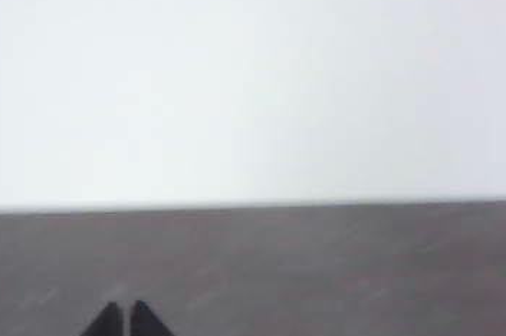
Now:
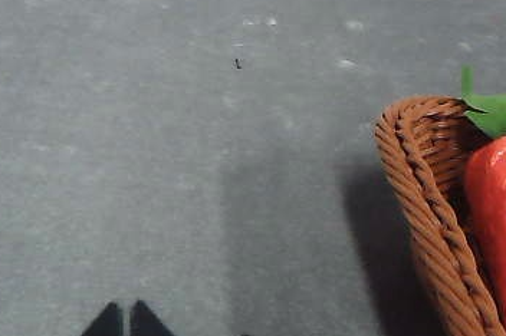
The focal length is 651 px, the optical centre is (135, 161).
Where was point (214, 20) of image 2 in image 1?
out of view
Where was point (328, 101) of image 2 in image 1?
out of view
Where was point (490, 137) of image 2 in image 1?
out of view
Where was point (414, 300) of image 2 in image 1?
out of view
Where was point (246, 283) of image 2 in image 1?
out of view
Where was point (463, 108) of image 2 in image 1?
out of view
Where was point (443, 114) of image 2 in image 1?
out of view
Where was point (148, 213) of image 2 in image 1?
out of view
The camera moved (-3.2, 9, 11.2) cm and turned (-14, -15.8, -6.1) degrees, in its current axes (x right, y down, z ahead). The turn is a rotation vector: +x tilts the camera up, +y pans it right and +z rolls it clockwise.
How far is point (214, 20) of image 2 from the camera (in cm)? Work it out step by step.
Same point in image 1: out of view, so can't triangulate
Depth ≈ 53.8 cm
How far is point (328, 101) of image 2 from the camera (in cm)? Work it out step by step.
Same point in image 1: out of view, so can't triangulate
Depth ≈ 43.3 cm
